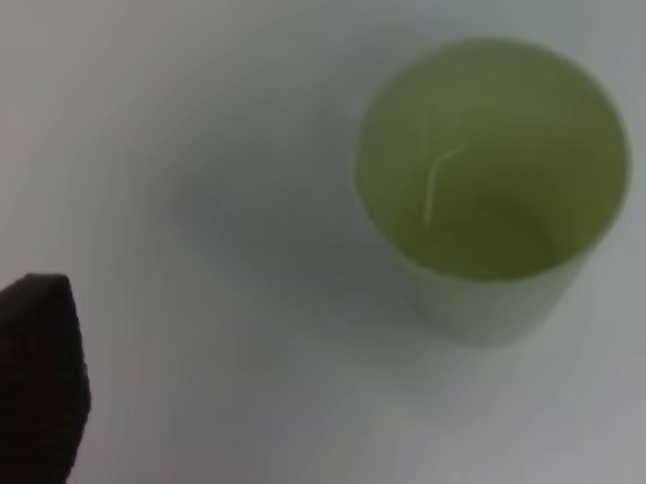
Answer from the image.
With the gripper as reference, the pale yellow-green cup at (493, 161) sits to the right.
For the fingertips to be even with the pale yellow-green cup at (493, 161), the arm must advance 7.1 inches.
